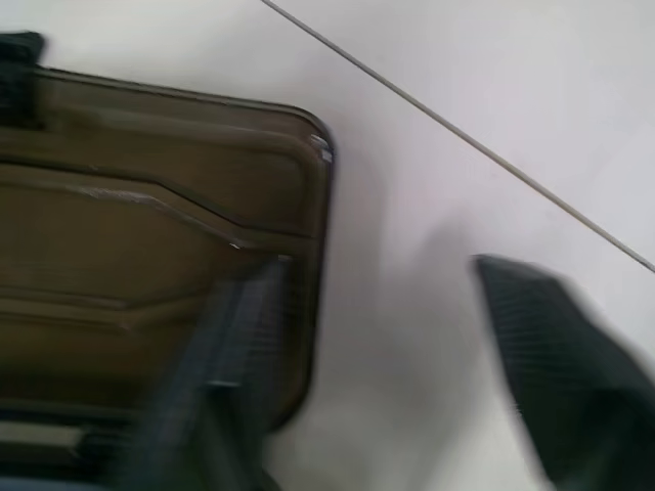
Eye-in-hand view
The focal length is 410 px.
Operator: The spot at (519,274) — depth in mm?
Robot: approximately 82 millimeters
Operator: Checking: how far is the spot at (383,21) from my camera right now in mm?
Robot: approximately 133 millimeters
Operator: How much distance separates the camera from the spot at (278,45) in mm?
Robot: approximately 124 millimeters
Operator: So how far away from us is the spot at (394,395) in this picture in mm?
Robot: approximately 101 millimeters
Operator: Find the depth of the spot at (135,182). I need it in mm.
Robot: approximately 107 millimeters
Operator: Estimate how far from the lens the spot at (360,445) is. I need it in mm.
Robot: approximately 99 millimeters
